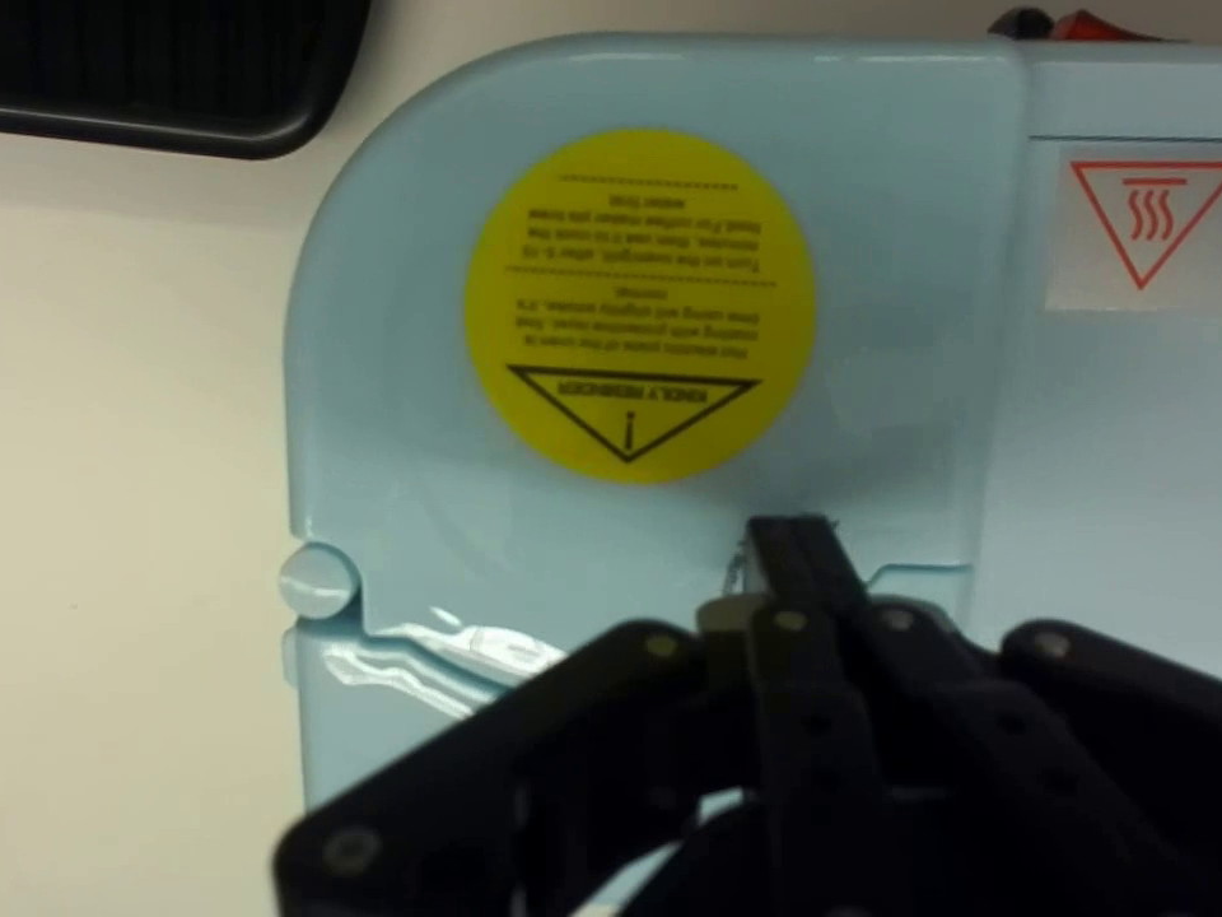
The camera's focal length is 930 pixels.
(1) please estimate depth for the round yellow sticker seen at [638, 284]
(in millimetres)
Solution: Roughly 171 mm.
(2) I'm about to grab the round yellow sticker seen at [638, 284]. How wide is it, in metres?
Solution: 0.064 m wide.
